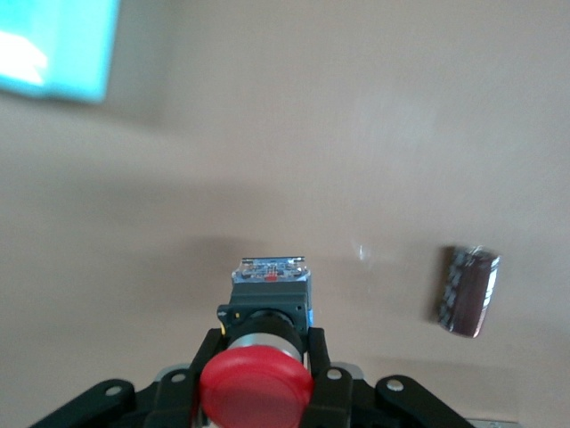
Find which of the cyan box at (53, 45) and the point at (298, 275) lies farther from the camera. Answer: the cyan box at (53, 45)
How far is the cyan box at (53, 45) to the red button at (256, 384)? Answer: approximately 9.8 inches
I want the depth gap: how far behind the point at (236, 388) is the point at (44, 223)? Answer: approximately 5.5 inches
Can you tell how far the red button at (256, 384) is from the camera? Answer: approximately 4.3 inches
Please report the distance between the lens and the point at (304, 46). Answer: approximately 9.3 inches
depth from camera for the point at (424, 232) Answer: approximately 10.3 inches
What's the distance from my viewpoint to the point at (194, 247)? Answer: approximately 10.1 inches
